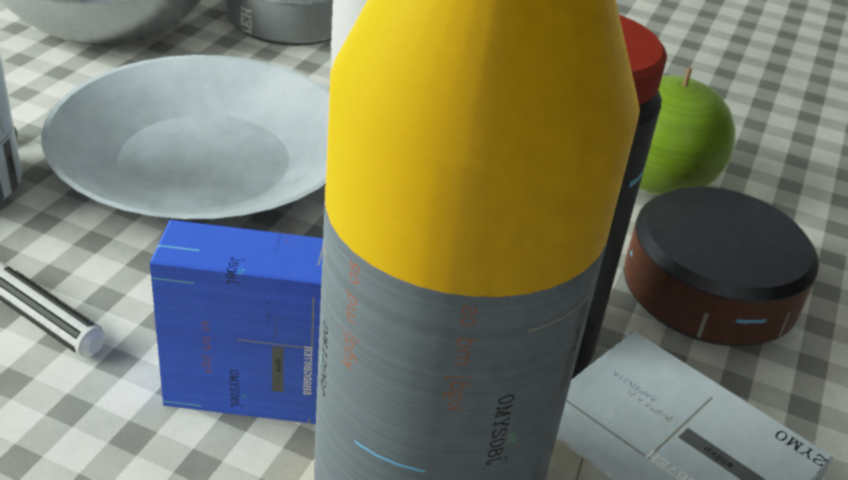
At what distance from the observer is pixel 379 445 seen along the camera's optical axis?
0.914 ft

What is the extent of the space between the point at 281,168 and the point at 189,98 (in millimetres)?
81

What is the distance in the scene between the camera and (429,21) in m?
0.214

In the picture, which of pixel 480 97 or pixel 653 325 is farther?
pixel 653 325

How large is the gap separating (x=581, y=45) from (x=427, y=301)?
2.77 inches

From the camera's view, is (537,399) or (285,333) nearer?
(537,399)

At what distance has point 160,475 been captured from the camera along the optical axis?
0.373 m

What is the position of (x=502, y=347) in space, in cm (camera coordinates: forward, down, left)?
(25.1, 2.7, -2.0)

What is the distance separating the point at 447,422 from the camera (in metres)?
0.266

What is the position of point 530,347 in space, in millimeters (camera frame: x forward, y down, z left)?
(255, 27, -27)

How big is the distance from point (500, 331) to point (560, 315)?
1.7 cm

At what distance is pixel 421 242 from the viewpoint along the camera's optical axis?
0.232m

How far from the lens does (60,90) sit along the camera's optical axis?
58.1 centimetres

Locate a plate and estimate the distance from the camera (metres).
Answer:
(191, 136), 0.548 metres

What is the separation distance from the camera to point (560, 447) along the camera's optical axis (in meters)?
0.370

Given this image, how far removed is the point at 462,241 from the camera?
9.03 inches

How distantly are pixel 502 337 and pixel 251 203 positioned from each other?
0.274 meters

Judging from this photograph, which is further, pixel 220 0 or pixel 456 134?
pixel 220 0
